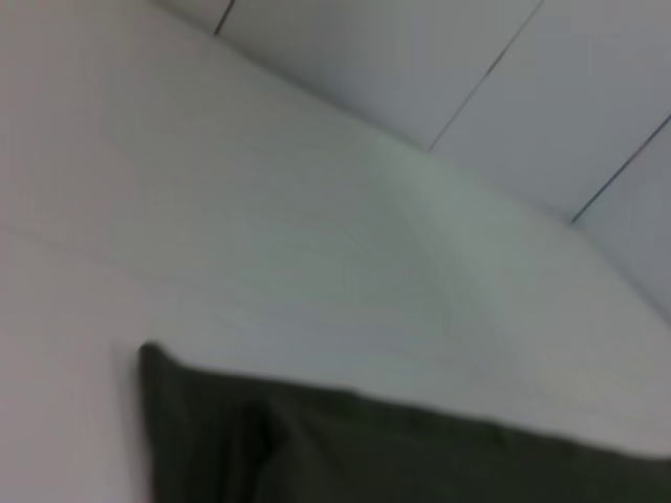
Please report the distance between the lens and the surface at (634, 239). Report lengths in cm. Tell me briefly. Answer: 110.9 centimetres or so.
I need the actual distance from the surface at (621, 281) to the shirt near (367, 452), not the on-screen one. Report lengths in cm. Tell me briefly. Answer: Roughly 86.4 centimetres.
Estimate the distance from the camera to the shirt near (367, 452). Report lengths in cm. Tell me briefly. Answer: The depth is 36.5 centimetres.
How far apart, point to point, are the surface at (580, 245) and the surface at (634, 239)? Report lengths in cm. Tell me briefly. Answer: About 8.8 centimetres apart.
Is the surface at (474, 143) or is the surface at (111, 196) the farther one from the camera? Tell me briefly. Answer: The surface at (474, 143).
